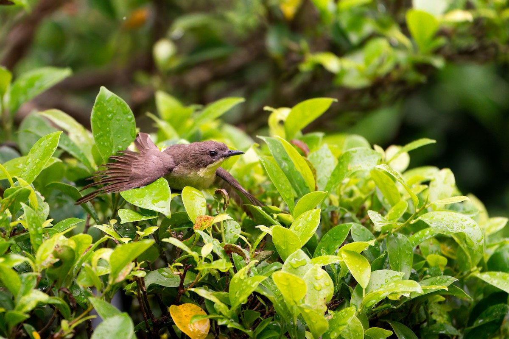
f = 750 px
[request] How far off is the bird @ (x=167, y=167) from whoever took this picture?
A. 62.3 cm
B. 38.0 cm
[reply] B
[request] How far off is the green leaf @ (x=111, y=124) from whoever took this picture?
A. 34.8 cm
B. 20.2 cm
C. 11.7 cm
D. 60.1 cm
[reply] A
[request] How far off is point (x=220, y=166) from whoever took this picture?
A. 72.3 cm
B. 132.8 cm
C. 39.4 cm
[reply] C
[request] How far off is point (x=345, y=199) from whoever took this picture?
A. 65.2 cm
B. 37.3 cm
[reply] B
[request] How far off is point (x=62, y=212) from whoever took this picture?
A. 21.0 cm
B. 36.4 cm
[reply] B
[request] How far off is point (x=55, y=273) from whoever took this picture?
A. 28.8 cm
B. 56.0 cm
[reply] A
